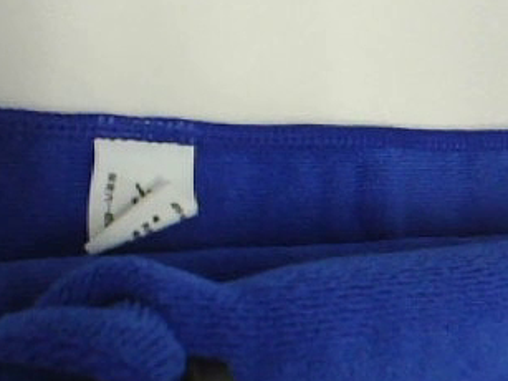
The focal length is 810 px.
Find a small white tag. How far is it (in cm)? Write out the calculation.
Position in the image: (138, 194)
Edge pixels: (89, 195), (197, 202)
Span in the image = sqrt((197 - 89)^2 + (202 - 195)^2) = 108 px
Actual span ≈ 2.5 cm
Distance = focal length * actual span / span in the image = 810 * 2.5 / 108 = 18.8 cm
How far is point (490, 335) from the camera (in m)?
0.19
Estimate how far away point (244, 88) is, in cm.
20.2
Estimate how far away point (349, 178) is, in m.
0.21
